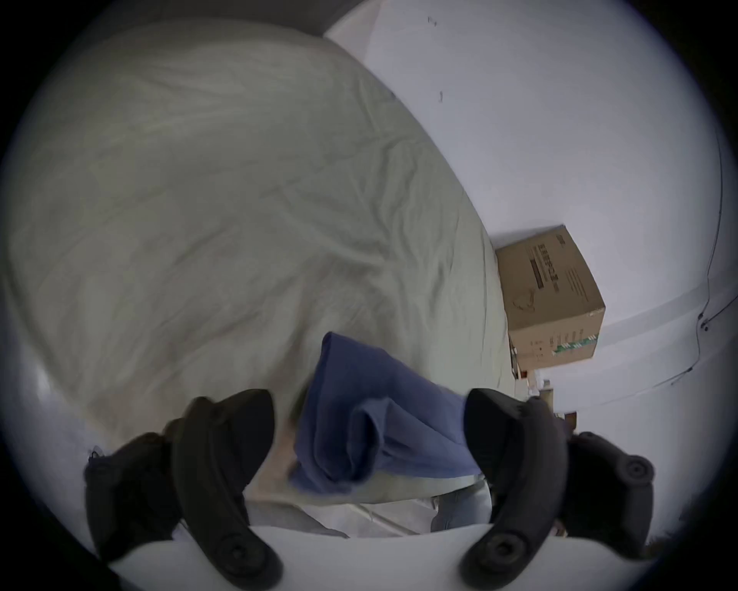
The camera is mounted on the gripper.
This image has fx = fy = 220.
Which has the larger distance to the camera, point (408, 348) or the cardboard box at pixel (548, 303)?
The cardboard box at pixel (548, 303).
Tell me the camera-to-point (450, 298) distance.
Roughly 38.1 cm.
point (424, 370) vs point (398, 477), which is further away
Point (424, 370).
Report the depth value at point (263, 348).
Roughly 12.6 cm.
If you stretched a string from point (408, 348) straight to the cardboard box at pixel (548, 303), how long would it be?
Roughly 96.6 cm.
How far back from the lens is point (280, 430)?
Roughly 11.7 cm.
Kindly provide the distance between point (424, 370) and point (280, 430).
Roughly 18.8 cm.
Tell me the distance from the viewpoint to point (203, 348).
Roughly 9.8 cm.
